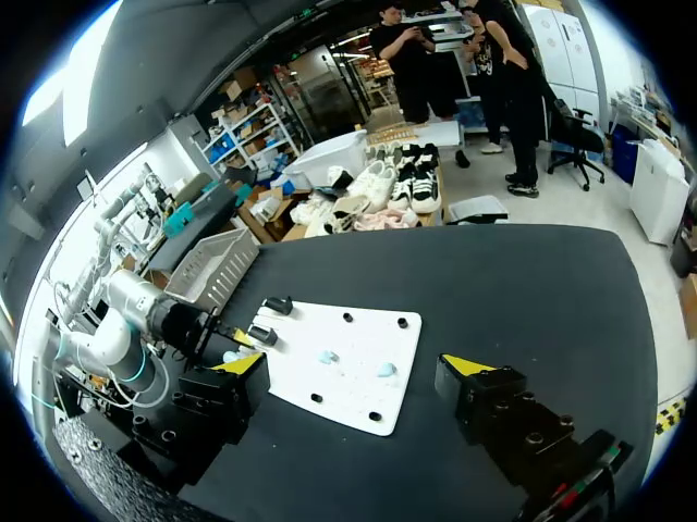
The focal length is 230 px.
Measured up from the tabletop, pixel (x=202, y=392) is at 22.0 cm.
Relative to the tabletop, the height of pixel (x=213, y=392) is 21.8 cm.
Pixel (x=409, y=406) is 0.0 cm above the tabletop.
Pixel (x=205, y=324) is 9.3 cm above the tabletop.
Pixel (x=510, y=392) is 18.2 cm above the tabletop.
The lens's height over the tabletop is 26.5 cm.
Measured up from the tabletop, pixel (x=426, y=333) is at 0.0 cm.
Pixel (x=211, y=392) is 21.8 cm above the tabletop.
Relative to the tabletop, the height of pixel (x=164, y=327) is 15.3 cm.
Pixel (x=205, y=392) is 21.9 cm above the tabletop.
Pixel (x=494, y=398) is 18.5 cm above the tabletop.
